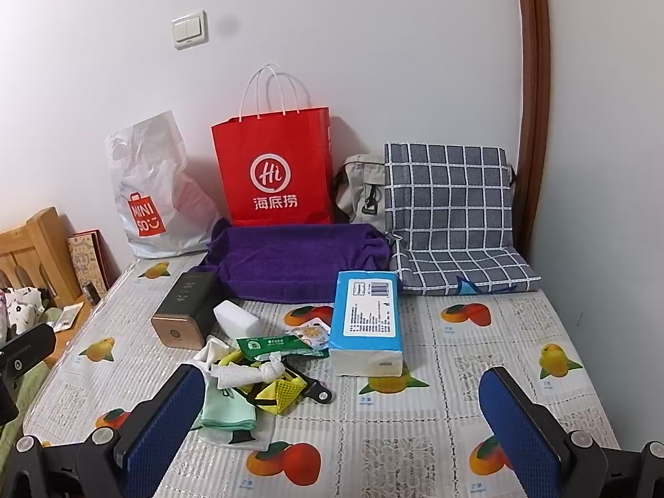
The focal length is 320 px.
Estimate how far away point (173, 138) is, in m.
0.54
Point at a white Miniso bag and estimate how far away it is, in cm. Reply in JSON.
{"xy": [168, 217], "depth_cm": 59.9}
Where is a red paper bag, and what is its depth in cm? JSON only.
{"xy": [276, 160], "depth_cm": 61.5}
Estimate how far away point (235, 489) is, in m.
0.28
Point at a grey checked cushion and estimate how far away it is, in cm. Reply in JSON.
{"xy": [447, 196], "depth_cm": 59.3}
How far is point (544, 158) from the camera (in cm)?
64.0
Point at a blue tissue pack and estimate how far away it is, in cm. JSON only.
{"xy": [366, 343], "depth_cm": 38.2}
